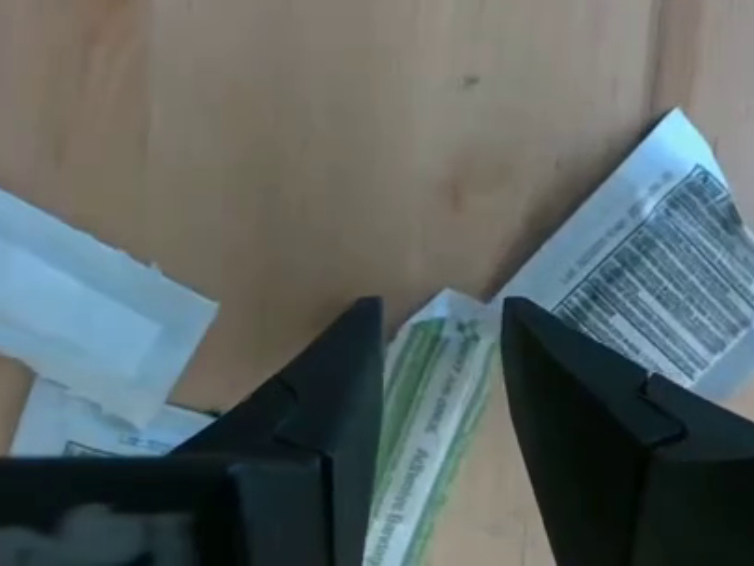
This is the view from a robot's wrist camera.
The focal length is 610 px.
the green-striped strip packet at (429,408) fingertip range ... 0.6 in
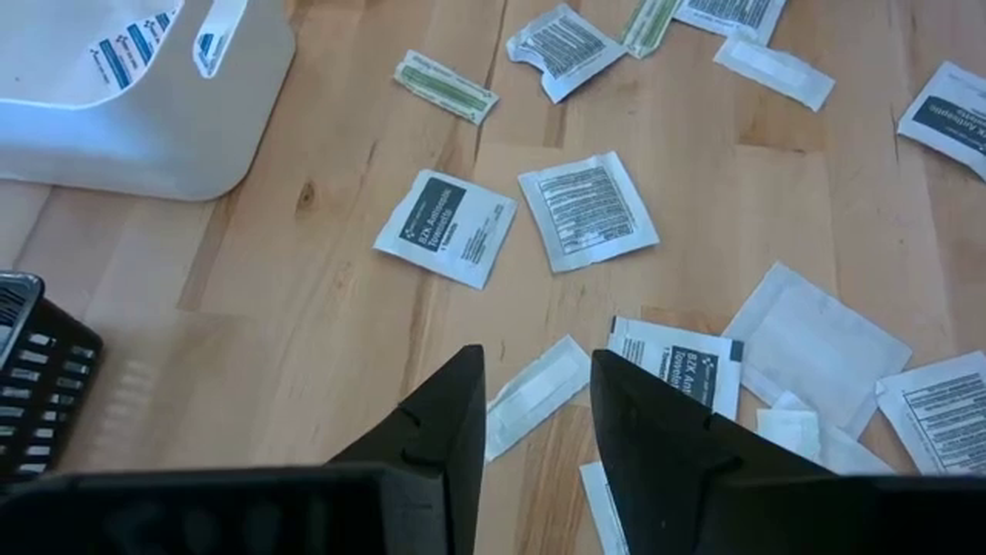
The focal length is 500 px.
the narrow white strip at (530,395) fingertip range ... 4.2 in
